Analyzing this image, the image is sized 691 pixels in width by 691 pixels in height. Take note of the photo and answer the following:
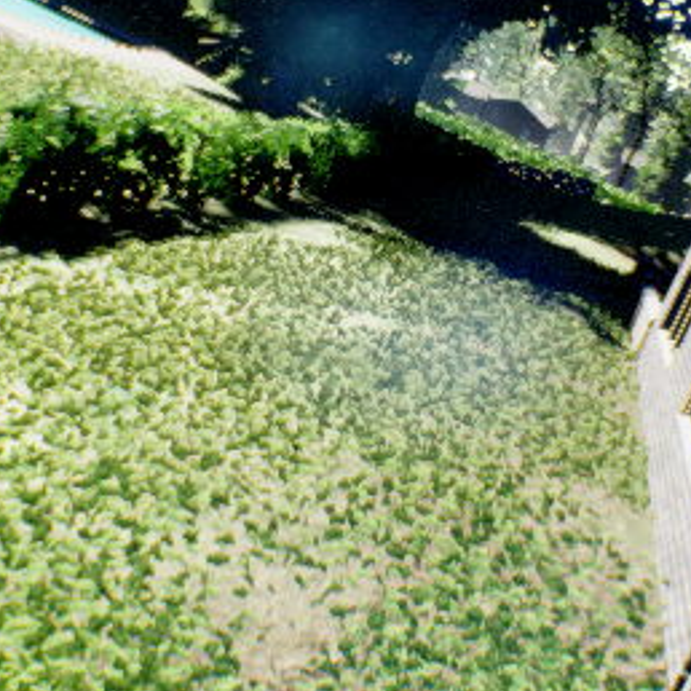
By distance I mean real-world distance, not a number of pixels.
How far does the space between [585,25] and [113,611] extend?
61957 mm

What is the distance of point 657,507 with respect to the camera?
347 inches

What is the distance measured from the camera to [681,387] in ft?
33.5

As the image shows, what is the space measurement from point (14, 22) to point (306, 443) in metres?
27.6

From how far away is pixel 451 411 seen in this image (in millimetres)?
9600

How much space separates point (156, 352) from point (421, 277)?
8763 millimetres

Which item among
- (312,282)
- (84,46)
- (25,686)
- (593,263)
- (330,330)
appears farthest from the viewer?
(84,46)

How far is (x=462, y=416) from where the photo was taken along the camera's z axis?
376 inches

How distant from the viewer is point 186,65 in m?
40.1

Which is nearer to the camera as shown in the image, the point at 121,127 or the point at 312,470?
the point at 312,470

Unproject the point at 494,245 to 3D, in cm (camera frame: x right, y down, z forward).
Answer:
(465, -322, 2625)

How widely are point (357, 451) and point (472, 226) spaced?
21.6 m

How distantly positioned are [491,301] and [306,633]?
403 inches

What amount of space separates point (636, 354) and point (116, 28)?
36.7 metres

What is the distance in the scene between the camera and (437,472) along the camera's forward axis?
7845 mm

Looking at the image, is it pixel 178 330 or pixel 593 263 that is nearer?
pixel 178 330

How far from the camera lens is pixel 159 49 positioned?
138 ft

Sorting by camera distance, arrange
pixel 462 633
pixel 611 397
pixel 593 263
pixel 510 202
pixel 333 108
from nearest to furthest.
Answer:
pixel 462 633 → pixel 611 397 → pixel 593 263 → pixel 510 202 → pixel 333 108

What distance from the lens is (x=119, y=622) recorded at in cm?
526

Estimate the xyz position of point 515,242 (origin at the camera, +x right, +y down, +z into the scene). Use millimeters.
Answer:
(5622, -3486, 27724)

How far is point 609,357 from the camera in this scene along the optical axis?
1453 centimetres

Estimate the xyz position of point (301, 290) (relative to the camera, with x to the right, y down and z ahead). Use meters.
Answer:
(-0.63, -0.90, 12.88)
